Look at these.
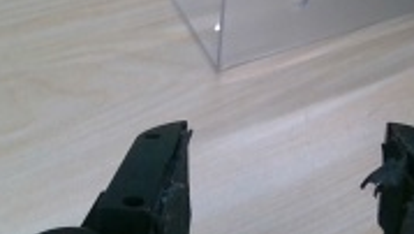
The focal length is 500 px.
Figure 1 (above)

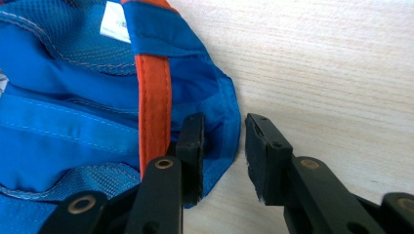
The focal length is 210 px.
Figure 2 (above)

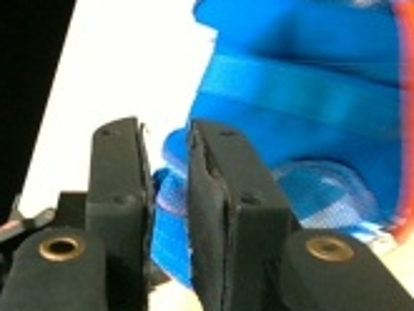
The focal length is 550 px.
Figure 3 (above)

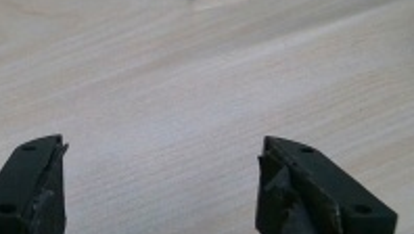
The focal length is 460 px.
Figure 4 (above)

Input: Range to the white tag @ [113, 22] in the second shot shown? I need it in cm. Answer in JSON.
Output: {"result_cm": 10.6}
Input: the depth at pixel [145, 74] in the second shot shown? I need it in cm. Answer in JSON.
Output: {"result_cm": 8.3}
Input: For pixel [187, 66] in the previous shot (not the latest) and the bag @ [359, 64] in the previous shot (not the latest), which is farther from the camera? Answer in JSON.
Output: {"result": "pixel [187, 66] in the previous shot (not the latest)"}
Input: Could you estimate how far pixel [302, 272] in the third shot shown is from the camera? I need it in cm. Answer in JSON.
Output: {"result_cm": 6.9}
